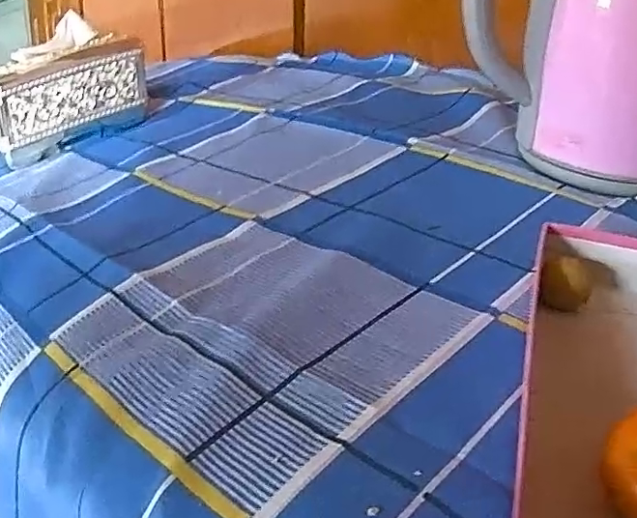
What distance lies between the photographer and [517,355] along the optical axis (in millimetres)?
247

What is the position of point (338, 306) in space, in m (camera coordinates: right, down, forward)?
(0.010, 0.023, 0.291)

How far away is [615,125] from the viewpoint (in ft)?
1.223

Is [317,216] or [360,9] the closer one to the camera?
[317,216]

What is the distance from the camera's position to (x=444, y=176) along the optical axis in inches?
16.77

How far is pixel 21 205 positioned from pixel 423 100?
1.295 feet

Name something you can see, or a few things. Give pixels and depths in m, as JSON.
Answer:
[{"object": "blue plaid cloth", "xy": [250, 317], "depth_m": 0.288}]

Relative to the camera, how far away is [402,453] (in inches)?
8.02

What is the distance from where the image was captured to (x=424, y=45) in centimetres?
71.3

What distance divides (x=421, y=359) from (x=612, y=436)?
0.321 feet

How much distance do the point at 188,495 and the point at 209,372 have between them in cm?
6.4

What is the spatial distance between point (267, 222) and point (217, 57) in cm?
60.5

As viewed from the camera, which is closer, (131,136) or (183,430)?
(183,430)

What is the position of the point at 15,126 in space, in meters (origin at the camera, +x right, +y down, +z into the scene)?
(-0.315, -0.152, 0.549)

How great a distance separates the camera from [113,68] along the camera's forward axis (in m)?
0.593

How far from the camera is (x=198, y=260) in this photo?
1.138 feet

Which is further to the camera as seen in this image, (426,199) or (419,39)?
(419,39)

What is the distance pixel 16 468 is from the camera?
251 mm
